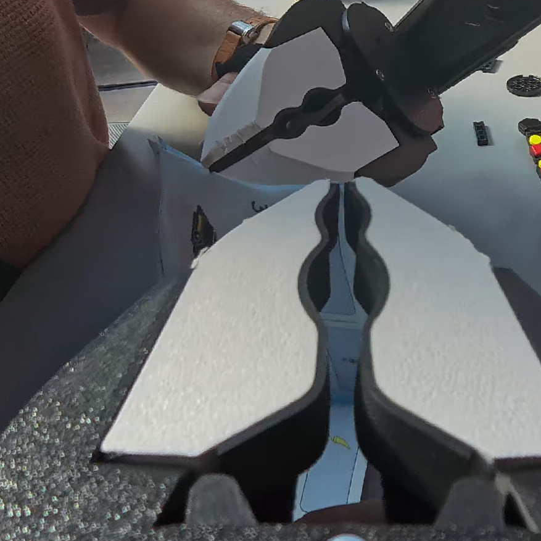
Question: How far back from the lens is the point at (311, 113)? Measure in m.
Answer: about 0.204 m

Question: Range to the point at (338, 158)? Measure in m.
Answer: about 0.184 m

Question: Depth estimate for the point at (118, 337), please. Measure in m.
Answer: about 0.085 m

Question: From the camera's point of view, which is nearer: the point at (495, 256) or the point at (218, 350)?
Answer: the point at (218, 350)

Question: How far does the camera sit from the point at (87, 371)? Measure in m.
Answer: about 0.081 m

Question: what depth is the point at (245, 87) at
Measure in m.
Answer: about 0.173 m

